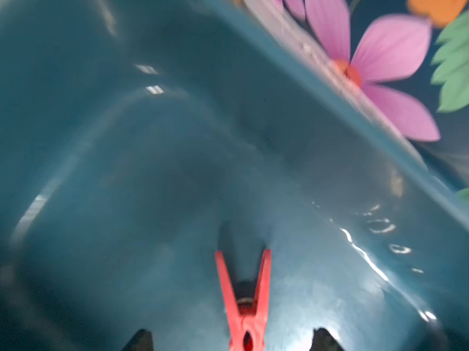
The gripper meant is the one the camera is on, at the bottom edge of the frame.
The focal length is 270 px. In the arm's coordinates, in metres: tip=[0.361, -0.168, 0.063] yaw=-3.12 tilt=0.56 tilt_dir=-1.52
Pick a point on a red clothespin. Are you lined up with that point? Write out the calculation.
Red clothespin: pixel (243, 315)
Going straight down, the gripper lands at: (227, 308)
Gap right in the picture ≈ 0.008 m
Gap up in the picture ≈ -0.002 m
Picture right, in the arm's axes = (cos(yaw), sin(yaw)) = (cos(-3.12), sin(-3.12)) = (-1.000, -0.022)
Picture up, in the arm's axes = (-sin(yaw), cos(yaw)) = (0.022, -1.000)
Move = gap right × picture right + gap up × picture up = 0.008 × (-1.000, -0.022) + (-0.002) × (0.022, -1.000) = (-0.008, 0.002) m
New position = tip + move = (0.361, -0.168) + (-0.008, 0.002) = (0.353, -0.166) m
Length of the move = √((-0.008)² + 0.002²) = 0.008 m
Lined up (within 0.02 m)? 0.008 < 0.02, so yes
